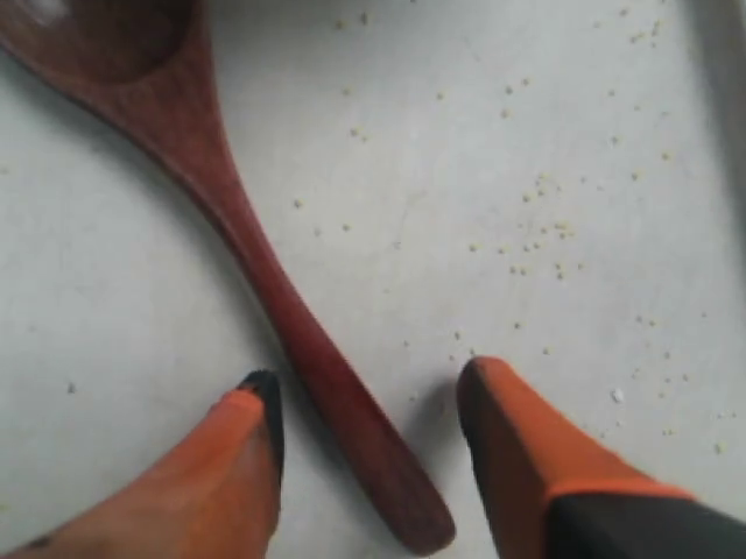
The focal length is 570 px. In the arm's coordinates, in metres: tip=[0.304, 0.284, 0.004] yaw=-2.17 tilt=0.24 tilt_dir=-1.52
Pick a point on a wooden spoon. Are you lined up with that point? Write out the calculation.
Wooden spoon: at (131, 58)
Spot straight below the gripper: (370, 398)
Offset right in the image ≈ -0.046 m
Offset up in the image ≈ 0.070 m
Image right, in the arm's axes = (cos(yaw), sin(yaw)) = (cos(-2.17), sin(-2.17)) = (-0.564, -0.826)
Image up, in the arm's axes = (-sin(yaw), cos(yaw)) = (0.826, -0.564)
Move = offset right × image right + offset up × image up = -0.046 × (-0.564, -0.826) + 0.070 × (0.826, -0.564) = (0.084, -0.001) m
Goal = tip + move = (0.304, 0.284) + (0.084, -0.001) = (0.388, 0.283) m
Distance to move = √(0.084² + (-0.001)²) = 0.084 m
Lined up (within 0.02 m)? 0.084 ≥ 0.02, so no
